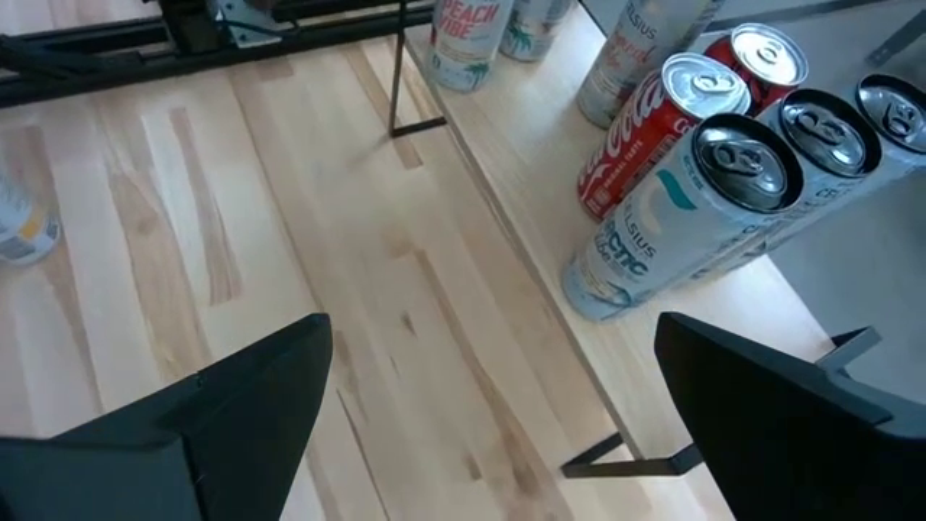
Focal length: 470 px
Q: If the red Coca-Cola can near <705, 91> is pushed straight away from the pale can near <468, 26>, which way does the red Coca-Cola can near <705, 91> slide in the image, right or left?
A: Right.
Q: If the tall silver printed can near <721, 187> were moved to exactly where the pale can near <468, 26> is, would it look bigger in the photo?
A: No.
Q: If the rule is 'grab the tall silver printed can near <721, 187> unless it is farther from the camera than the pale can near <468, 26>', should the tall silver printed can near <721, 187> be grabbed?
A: Yes.
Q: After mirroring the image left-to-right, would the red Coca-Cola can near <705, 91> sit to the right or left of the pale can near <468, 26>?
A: Left.
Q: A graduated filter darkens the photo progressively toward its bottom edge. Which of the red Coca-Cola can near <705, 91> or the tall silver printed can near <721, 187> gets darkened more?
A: The tall silver printed can.
